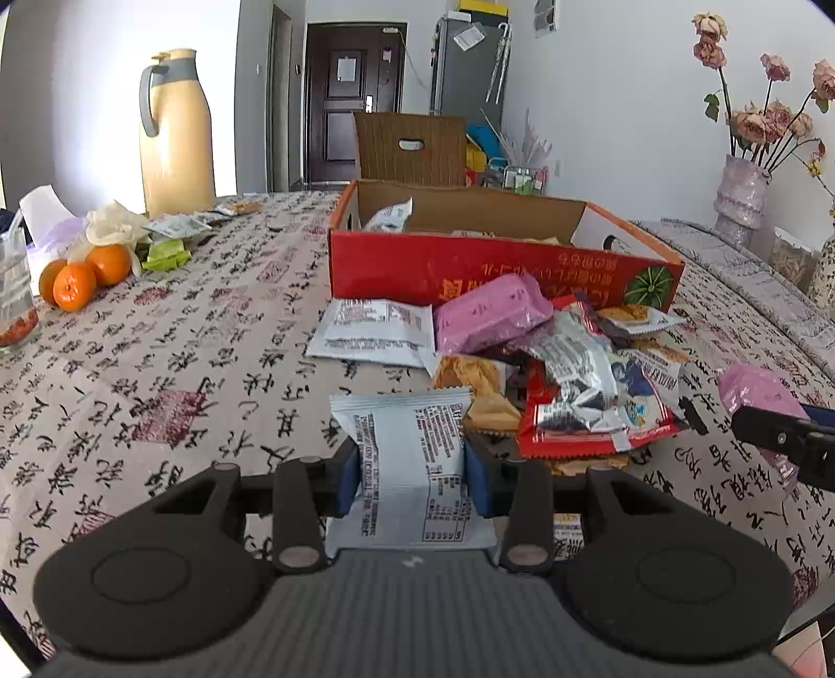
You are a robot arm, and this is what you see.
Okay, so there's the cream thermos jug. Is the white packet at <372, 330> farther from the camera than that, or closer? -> Closer
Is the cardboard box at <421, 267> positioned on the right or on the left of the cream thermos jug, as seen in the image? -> Right
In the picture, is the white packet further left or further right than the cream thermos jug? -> Right
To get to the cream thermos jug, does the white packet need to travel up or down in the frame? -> Up
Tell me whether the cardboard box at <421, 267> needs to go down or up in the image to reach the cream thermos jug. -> Up
